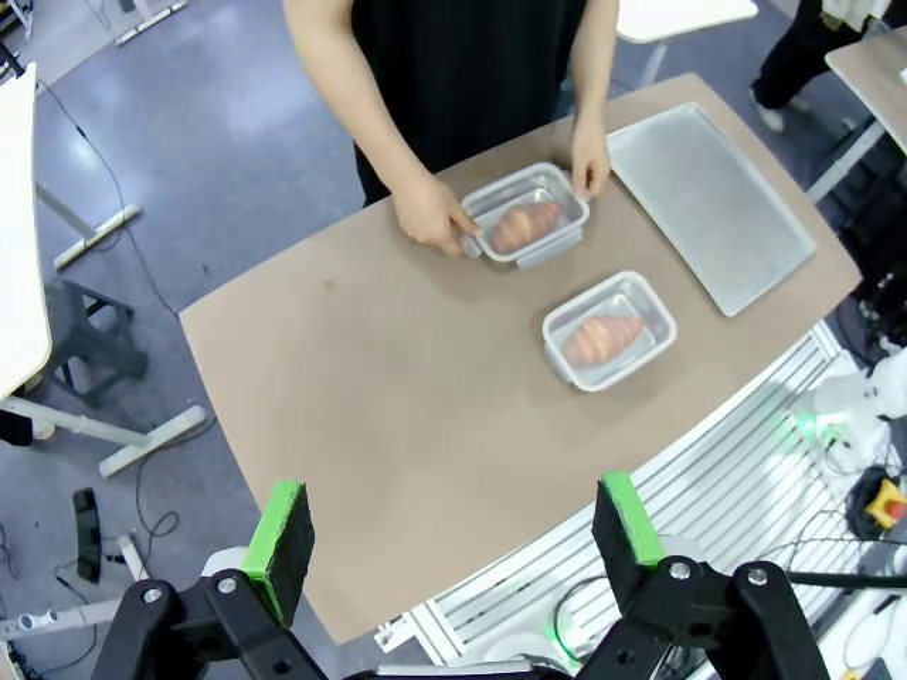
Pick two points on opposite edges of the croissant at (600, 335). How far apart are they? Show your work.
Physical size ~ 6.9 cm
Edges: (588, 319), (615, 355)
Size in the image = sqrt((615 - 588)**2 + (355 - 319)**2) = 45 px
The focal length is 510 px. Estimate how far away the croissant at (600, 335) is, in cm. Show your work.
Distance from the camera = focal length * physical size / size in the image = 510 * 6.9 / 45 = 78.2 cm
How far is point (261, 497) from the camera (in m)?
0.713
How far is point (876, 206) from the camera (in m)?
1.727
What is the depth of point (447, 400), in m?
0.760
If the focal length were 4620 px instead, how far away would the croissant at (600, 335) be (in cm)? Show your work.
Distance from the camera = focal length * physical size / size in the image = 4620 * 6.9 / 45 = 708.4 cm
